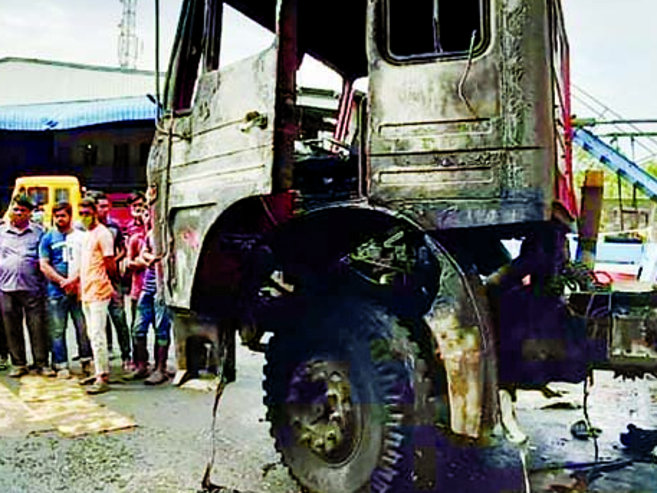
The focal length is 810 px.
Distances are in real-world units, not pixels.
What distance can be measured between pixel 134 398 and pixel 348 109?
10.2 feet

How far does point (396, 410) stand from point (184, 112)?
1.98 meters

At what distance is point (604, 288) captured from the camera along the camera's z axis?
400 centimetres

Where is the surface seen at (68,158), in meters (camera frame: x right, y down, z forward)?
(-8.93, -3.01, 27.27)

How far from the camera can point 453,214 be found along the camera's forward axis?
12.0 ft

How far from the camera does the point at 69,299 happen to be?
7.47 m

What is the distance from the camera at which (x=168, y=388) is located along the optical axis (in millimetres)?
7209

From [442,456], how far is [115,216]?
6.72m

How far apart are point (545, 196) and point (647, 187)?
1585cm

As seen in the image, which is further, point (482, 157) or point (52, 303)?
point (52, 303)

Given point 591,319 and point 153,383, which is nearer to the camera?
point 591,319

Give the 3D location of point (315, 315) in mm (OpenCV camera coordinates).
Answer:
(-70, 355, 4183)

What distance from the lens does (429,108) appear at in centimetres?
370

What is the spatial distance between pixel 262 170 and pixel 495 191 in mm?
1056

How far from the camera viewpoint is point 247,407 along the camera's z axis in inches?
256

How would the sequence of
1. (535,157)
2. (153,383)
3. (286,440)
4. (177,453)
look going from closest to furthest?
(535,157) → (286,440) → (177,453) → (153,383)

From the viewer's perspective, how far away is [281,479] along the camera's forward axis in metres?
4.62

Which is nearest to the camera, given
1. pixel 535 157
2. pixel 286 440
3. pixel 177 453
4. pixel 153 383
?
pixel 535 157

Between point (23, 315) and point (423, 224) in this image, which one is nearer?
point (423, 224)

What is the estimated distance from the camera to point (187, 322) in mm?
4350

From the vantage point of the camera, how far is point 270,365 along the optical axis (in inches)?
172

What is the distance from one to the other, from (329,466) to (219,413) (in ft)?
7.51

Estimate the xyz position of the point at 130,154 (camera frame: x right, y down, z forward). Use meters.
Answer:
(-6.70, -3.11, 26.94)
